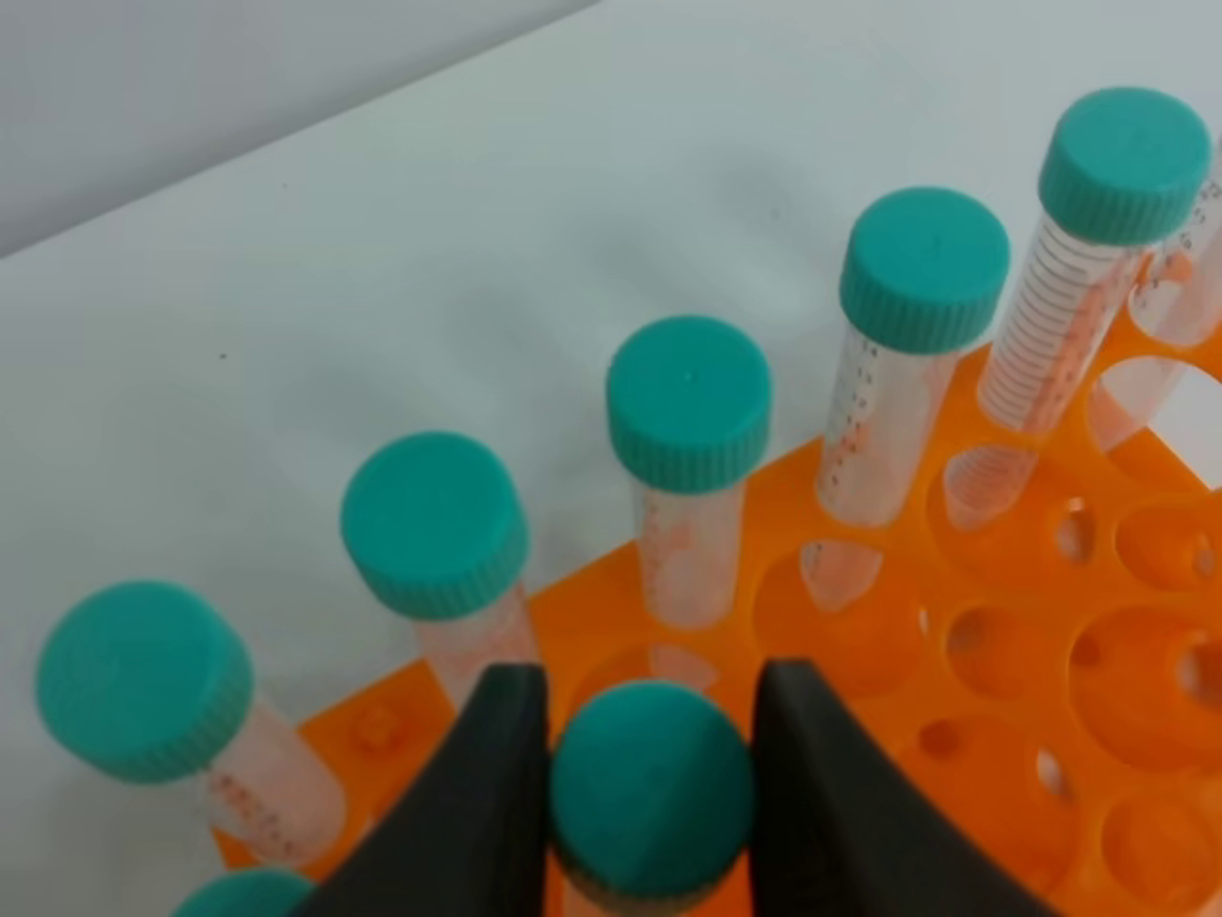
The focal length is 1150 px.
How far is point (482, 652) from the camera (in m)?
0.16
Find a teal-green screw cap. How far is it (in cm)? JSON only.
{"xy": [146, 679], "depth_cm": 12.4}
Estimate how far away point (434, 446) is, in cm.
14.5
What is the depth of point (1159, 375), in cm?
22.8
